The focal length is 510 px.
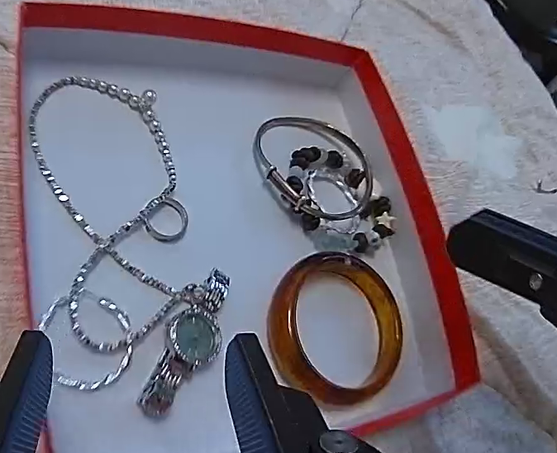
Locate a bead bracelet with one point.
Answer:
(325, 190)

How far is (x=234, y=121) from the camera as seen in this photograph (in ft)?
0.876

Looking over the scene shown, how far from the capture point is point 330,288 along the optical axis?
0.253m

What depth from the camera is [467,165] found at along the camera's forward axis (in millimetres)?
343

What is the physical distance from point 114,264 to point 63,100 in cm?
8.6

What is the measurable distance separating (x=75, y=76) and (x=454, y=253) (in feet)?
0.626

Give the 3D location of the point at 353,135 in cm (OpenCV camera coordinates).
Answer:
(4.8, -5.5, 31.3)

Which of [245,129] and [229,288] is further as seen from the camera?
[245,129]

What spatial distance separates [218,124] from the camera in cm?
26.0

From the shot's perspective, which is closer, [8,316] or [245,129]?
[8,316]

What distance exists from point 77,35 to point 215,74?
8.3cm

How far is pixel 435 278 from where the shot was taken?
10.37 inches

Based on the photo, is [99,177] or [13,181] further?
[99,177]

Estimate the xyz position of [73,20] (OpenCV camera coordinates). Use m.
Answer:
(-0.091, -0.097, 0.209)

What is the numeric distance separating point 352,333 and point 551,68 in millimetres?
1286

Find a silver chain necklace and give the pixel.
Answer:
(102, 190)

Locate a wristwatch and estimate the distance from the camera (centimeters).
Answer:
[188, 342], 20.3 centimeters

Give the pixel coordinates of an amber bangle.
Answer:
[336,329]

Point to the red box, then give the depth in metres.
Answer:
(415, 181), 0.277 metres

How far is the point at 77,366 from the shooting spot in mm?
177

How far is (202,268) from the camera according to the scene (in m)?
0.222

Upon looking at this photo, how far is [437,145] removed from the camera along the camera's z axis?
1.102 feet
